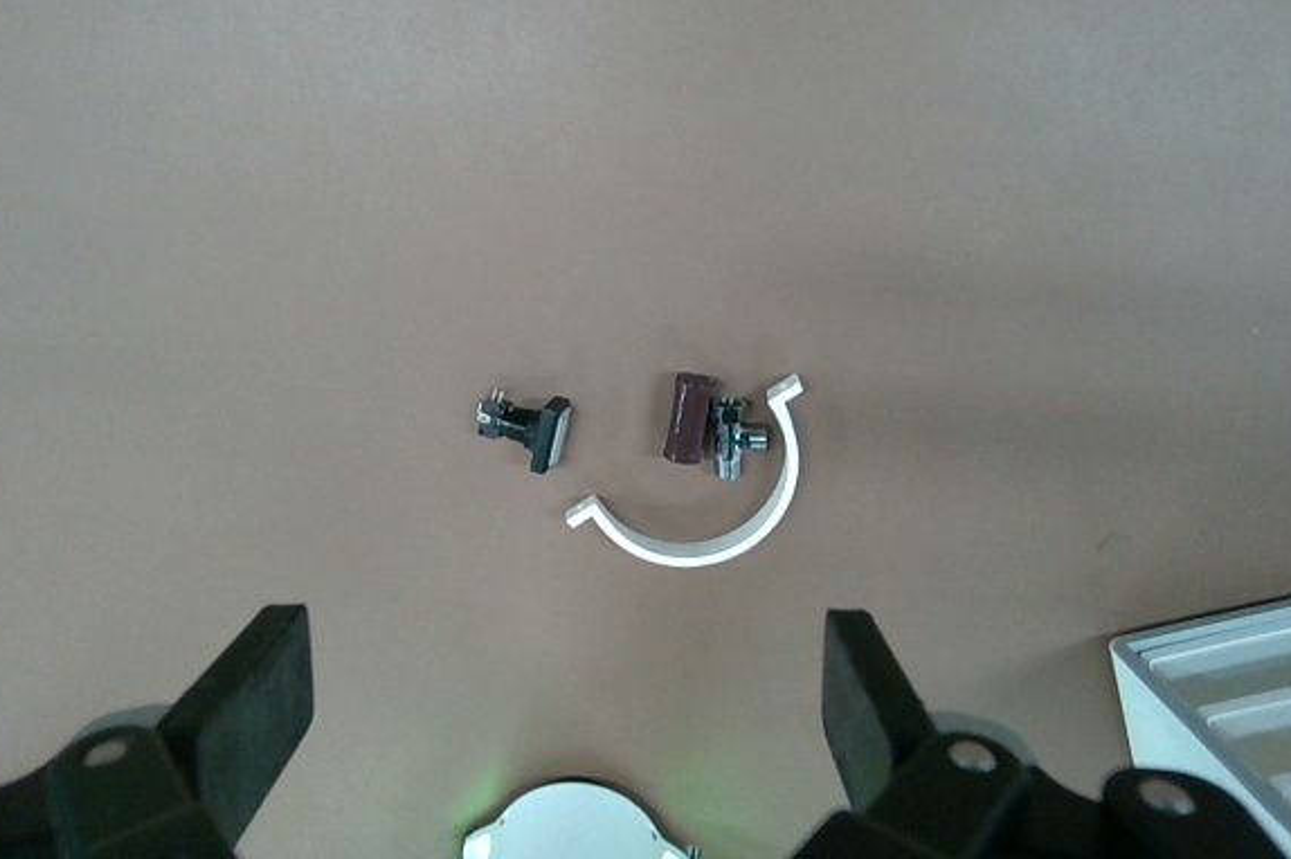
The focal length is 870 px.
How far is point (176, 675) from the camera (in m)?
0.712
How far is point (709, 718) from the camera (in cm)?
70.0
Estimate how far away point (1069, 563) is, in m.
0.658
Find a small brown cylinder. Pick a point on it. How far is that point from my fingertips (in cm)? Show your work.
Where the fingertips would meet: pixel (566, 658), depth ≈ 16.4 cm
Small brown cylinder: pixel (696, 387), depth ≈ 61.6 cm
Ahead = object depth - fingertip depth = 61.6 - 16.4 = 45.2 cm
Right of the fingertips ≈ 6.3 cm
Down from the fingertips ≈ -2.1 cm
Distance = sqrt(ahead^2 + right^2 + down^2) = sqrt(45.2^2 + 6.3^2 + (-2.1)^2) = 45.7 cm
